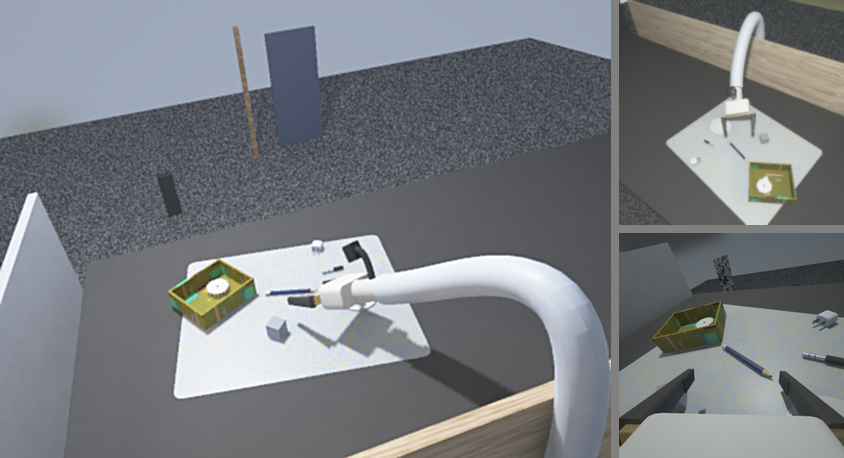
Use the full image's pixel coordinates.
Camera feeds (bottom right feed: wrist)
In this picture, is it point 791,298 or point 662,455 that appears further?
point 791,298

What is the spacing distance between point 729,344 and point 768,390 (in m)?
0.129

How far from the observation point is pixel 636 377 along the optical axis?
272mm

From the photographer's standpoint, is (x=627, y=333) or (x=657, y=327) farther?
(x=627, y=333)

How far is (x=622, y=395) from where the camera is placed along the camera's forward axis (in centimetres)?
24.1

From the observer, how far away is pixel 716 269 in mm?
2322

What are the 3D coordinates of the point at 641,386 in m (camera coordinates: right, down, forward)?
(-0.168, 0.077, 0.245)

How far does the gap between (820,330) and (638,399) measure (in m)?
0.340

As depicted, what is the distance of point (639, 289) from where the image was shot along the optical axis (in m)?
0.508

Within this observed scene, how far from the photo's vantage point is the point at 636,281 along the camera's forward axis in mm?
499

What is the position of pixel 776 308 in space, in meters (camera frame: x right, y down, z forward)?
(0.120, -0.098, 0.322)

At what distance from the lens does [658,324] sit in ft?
1.558

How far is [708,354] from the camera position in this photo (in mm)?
260

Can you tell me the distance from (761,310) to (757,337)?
11.4 cm

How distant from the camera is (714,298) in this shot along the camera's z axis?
528 mm

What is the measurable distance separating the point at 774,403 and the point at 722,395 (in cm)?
7.1
